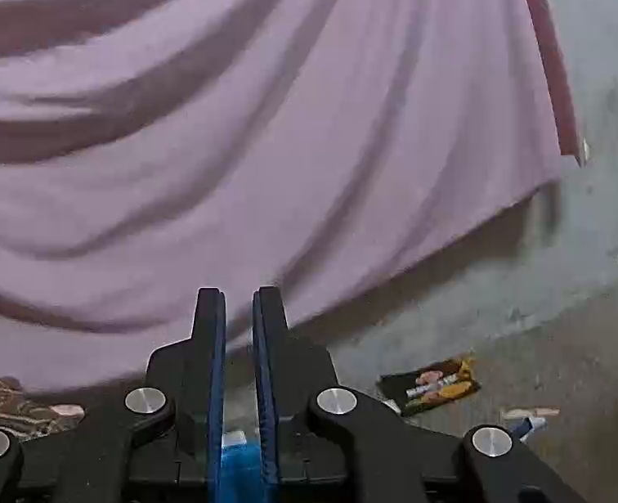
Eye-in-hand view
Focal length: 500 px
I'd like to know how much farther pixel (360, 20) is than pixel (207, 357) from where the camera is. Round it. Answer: Pixel (360, 20) is farther from the camera than pixel (207, 357) by 0.80 m.
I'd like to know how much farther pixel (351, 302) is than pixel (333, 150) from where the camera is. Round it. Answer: Pixel (351, 302) is farther from the camera than pixel (333, 150) by 0.17 m.
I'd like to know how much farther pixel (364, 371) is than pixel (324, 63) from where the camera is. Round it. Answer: Pixel (364, 371) is farther from the camera than pixel (324, 63) by 0.25 m.
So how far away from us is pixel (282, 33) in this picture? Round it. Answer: From the lens, pixel (282, 33) is about 0.88 m away.
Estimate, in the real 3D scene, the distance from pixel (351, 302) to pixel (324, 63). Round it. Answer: Taking depth into account, pixel (351, 302) and pixel (324, 63) are 0.51 m apart.
